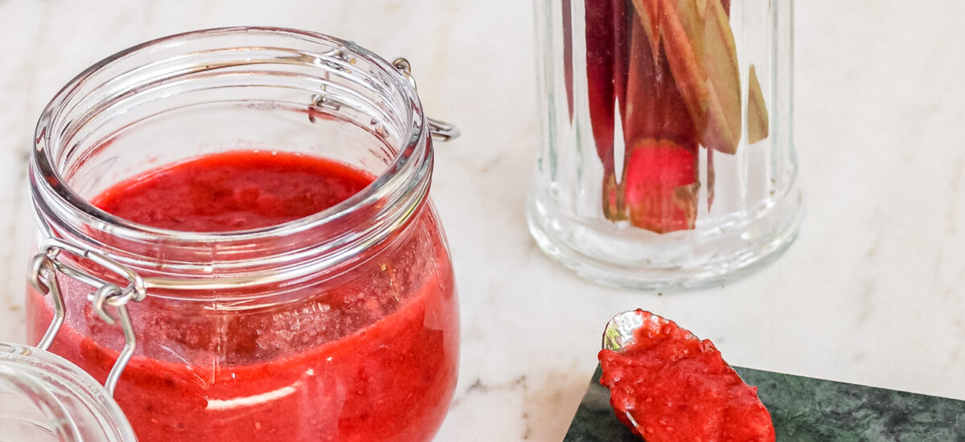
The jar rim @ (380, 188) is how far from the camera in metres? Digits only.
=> 0.444
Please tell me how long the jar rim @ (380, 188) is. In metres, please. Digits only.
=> 0.098
